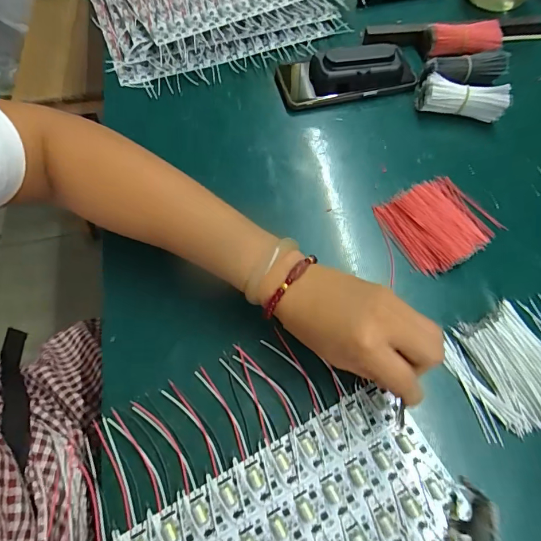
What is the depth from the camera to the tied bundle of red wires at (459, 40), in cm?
48.3
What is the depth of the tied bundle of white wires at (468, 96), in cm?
43.9
